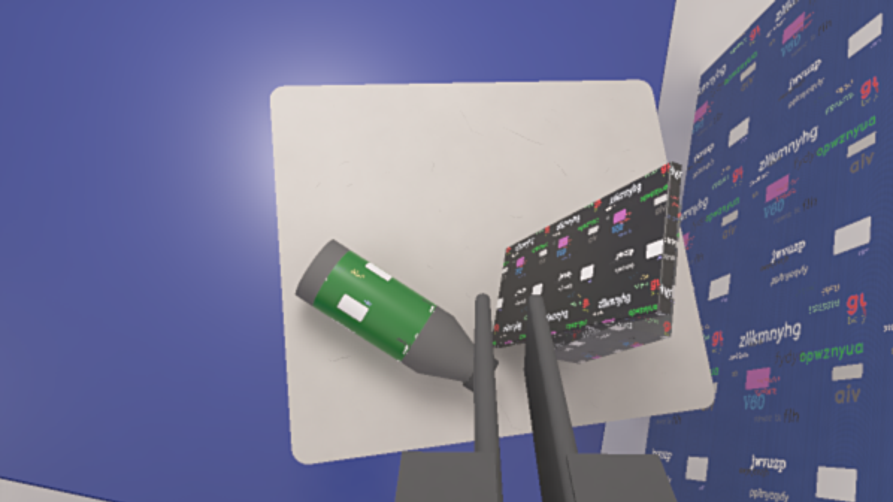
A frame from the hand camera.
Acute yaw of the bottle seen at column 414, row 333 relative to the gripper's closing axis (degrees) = 30
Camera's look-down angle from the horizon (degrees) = 72
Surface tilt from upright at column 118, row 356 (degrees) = 90
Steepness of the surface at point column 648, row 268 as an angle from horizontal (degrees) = 78
